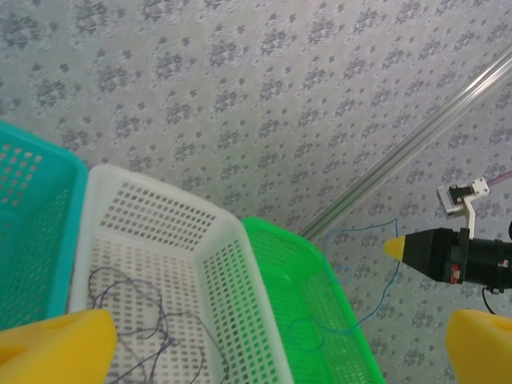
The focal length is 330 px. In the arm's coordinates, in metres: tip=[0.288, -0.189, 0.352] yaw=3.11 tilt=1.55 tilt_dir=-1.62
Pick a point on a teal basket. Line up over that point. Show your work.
Teal basket: pixel (42, 177)
Where the gripper would land: below the picture
Gap right in the picture ~ -0.163 m
Gap up in the picture ~ 0.306 m
Picture right, in the arm's axes = (cos(yaw), sin(yaw)) = (cos(3.11), sin(3.11)) = (-1.000, 0.032)
Picture up, in the arm's axes = (-sin(yaw), cos(yaw)) = (-0.032, -1.000)
Move = gap right * picture right + gap up * picture up = -0.163 * (-1.000, 0.032) + 0.306 * (-0.032, -1.000) = (0.153, -0.311) m
Target = tip + move = (0.288, -0.189) + (0.153, -0.311) = (0.441, -0.500) m
Distance to move = sqrt(0.153**2 + (-0.311)**2) = 0.347 m
Lined up before the move (within 0.02 m)? 0.347 >= 0.02, so no
